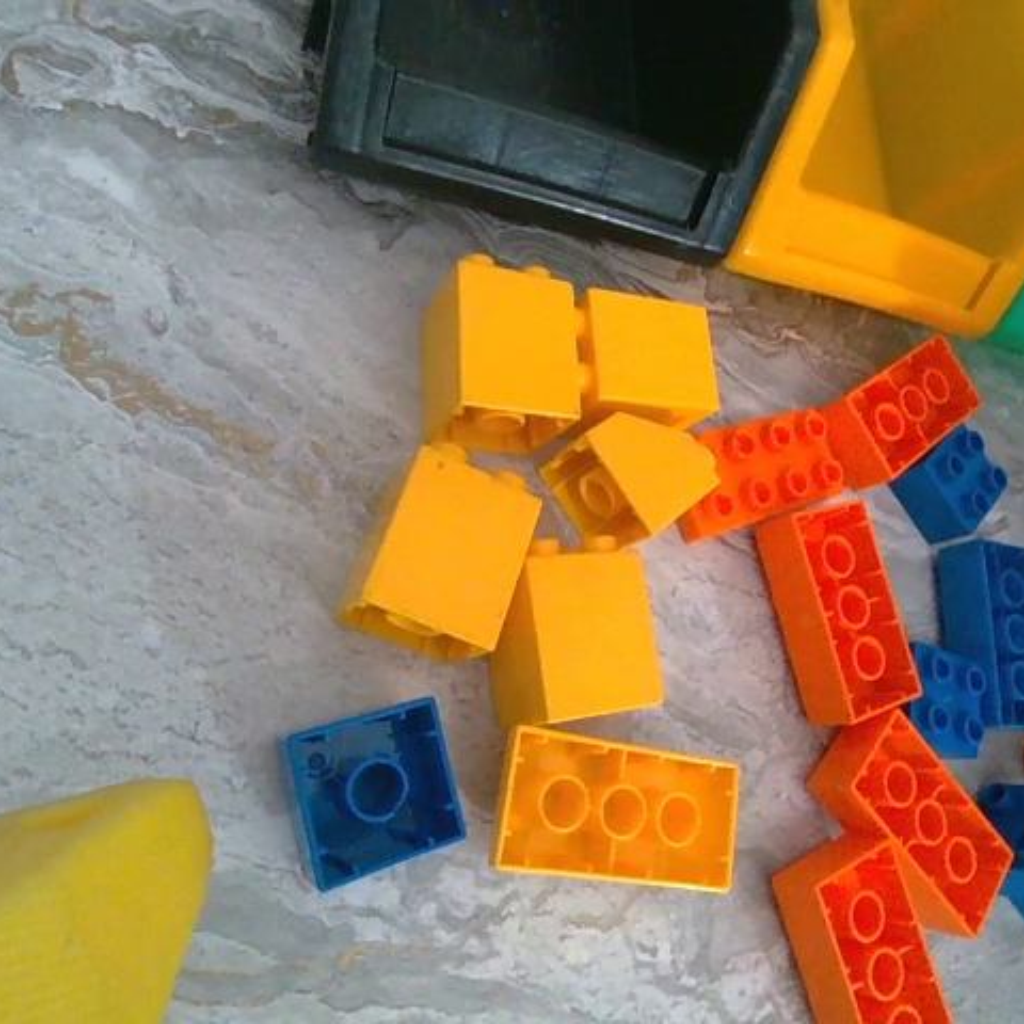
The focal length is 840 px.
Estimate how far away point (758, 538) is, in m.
0.263
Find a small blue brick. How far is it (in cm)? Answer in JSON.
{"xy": [993, 606], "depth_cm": 29.3}
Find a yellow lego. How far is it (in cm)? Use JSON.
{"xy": [589, 809], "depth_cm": 20.0}
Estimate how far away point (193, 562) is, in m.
0.189
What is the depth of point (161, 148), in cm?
20.8
